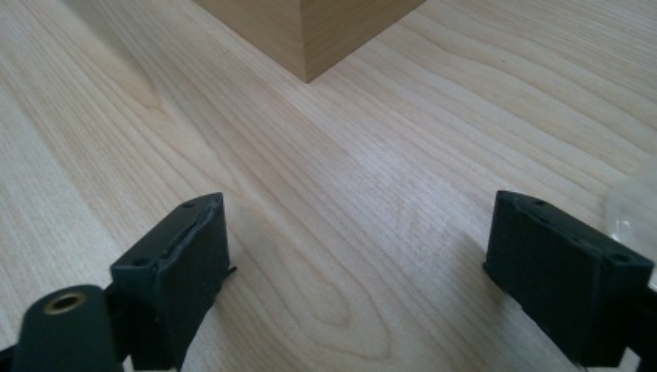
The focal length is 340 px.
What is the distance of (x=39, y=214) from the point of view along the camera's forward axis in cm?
10.9

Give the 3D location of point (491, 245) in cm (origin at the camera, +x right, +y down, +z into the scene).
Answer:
(4.2, 1.5, 8.7)

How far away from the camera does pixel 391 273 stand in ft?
0.32

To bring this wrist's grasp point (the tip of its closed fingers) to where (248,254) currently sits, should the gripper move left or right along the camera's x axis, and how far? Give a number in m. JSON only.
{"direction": "left", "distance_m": 0.033}

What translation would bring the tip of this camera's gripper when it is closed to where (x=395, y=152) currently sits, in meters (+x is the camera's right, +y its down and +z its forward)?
(0.015, -0.018, 0.007)

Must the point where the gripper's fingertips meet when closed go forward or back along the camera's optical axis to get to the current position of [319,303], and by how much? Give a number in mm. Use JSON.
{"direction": "back", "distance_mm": 18}

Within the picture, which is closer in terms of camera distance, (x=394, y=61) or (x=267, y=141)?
(x=267, y=141)

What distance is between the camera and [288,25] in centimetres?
11.9

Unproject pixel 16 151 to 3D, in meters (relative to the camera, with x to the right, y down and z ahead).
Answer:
(-0.113, -0.013, 0.121)

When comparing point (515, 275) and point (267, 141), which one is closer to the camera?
point (515, 275)

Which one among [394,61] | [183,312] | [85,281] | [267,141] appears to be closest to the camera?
[183,312]

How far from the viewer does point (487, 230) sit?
0.345 feet

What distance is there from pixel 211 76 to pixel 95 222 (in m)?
0.07

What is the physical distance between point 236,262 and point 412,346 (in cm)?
5.5

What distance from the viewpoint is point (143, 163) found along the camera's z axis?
11.8cm

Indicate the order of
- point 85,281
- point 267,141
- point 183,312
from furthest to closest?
point 267,141
point 85,281
point 183,312

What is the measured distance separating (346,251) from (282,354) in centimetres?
3.3

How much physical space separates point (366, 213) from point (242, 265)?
0.136 feet

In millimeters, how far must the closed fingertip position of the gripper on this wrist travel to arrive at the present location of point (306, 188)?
17

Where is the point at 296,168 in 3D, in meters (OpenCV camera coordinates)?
(-0.011, -0.006, 0.116)

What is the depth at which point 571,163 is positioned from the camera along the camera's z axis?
0.12m

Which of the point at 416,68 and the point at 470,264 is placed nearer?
the point at 470,264

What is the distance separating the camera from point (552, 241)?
66 mm

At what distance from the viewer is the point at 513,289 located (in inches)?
3.06

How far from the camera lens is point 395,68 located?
140 millimetres

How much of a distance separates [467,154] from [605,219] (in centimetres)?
4.7

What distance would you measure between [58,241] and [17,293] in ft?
0.06
